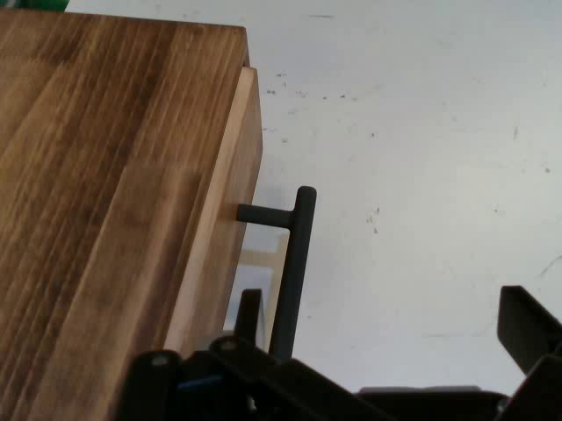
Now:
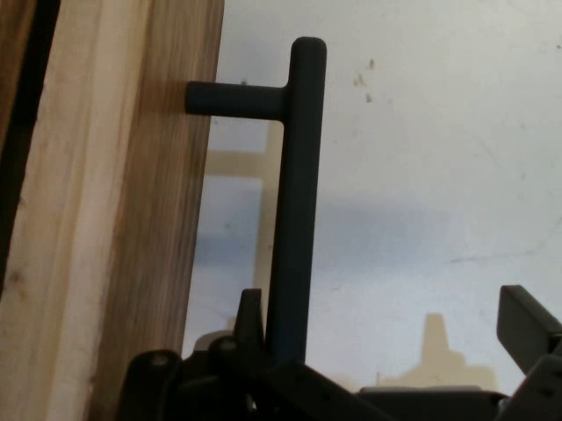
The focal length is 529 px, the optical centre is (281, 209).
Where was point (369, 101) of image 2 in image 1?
[376, 232]
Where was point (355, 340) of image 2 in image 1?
[362, 382]
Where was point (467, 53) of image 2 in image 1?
[439, 209]
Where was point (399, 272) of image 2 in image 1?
[392, 340]
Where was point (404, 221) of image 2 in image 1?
[396, 308]
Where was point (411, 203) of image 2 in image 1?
[401, 297]
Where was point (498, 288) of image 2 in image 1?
[456, 356]
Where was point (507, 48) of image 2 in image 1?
[464, 207]
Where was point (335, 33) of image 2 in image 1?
[356, 190]
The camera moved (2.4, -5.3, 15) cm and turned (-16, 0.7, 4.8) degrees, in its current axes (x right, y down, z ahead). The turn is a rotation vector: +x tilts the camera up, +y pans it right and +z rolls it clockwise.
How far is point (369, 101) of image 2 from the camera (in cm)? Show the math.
In image 1: (376, 232)
Lens distortion: small
Corrected for the turn = (376, 232) rotated by (16, -0.7, -4.8) degrees = (367, 74)
Disparity in y = 74 - 101 = -27 px
Pixels from centre = 74 - 209 = -135 px
Depth = (focal length · move down - pixels from centre · move ahead) / disparity = (529 · (-5.3) - (-135) · 15) / (-27) = (-2803.7 - (-2025)) / (-27) = -778.7 / (-27) = 28.8 cm
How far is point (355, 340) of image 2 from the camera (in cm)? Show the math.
In image 1: (362, 382)
Lens distortion: small
Corrected for the turn = (362, 382) rotated by (16, -0.7, -4.8) degrees = (359, 222)
Disparity in y = 222 - 340 = -118 px
Pixels from centre = 222 - 209 = 13 px
Depth = (focal length · move down - pixels from centre · move ahead) / disparity = (529 · (-5.3) - 13 · 15) / (-118) = (-2803.7 - 195) / (-118) = -2998.7 / (-118) = 25.4 cm
